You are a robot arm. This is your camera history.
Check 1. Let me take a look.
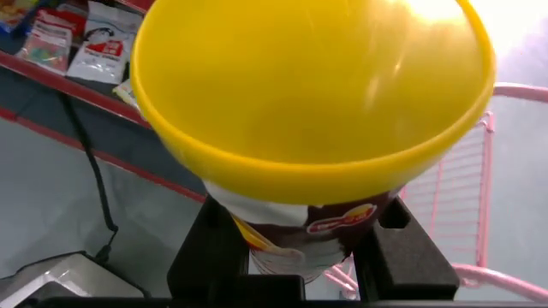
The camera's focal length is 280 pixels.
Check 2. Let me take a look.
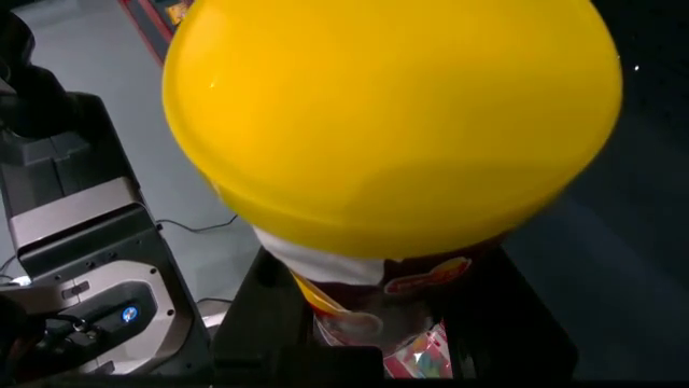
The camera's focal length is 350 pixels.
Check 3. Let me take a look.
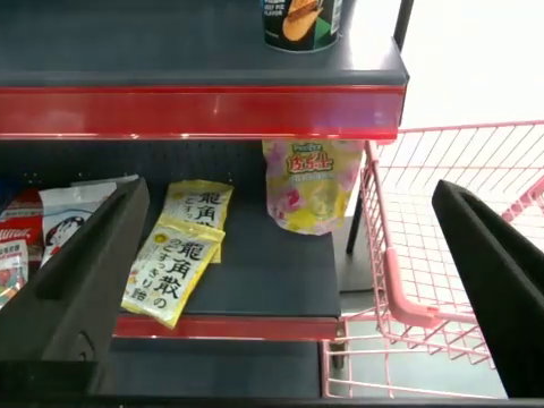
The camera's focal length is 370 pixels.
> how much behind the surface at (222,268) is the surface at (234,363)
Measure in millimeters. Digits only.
273
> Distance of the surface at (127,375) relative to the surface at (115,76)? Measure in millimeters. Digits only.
861
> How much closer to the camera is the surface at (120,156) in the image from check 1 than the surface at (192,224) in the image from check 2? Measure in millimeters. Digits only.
256
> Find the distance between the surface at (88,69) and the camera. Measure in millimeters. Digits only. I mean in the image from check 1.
743
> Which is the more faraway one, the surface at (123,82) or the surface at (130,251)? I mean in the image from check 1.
surface at (130,251)
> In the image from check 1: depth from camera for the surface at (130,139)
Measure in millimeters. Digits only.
1117
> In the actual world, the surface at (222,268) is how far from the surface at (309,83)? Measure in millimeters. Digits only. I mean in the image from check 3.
447
